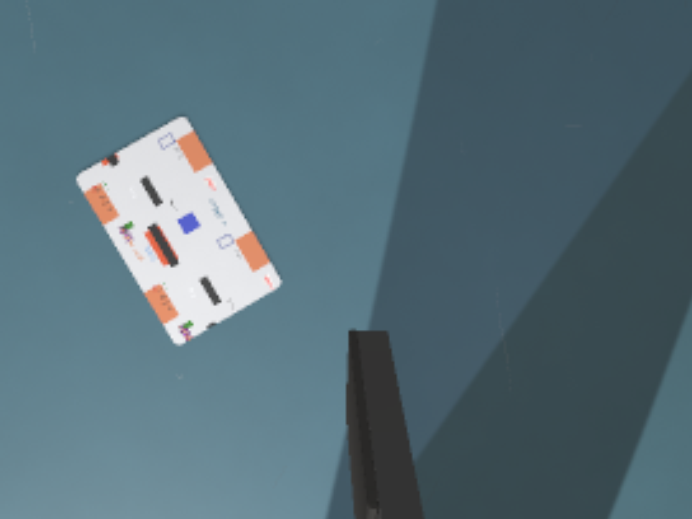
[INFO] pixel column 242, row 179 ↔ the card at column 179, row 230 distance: 35 millimeters
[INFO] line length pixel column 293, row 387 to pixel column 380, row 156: 110 millimeters
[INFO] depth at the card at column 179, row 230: 337 millimeters
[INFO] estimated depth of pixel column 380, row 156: 348 millimeters
